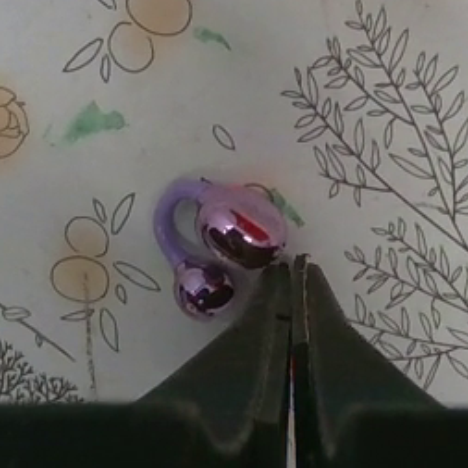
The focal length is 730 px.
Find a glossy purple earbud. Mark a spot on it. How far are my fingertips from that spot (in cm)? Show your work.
Where the fingertips would meet: at (293, 281), depth ≈ 14.9 cm
Glossy purple earbud: at (239, 224), depth ≈ 14.5 cm
Ahead = object depth - fingertip depth = 14.5 - 14.9 = -0.4 cm
Right of the fingertips ≈ -1.1 cm
Down from the fingertips ≈ -1.2 cm
Distance = √(ahead² + right² + down²) = √((-0.4)² + (-1.1)² + (-1.2)²) = 1.7 cm
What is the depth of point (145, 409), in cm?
3.5
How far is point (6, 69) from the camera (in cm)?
14.5
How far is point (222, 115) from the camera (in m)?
0.146
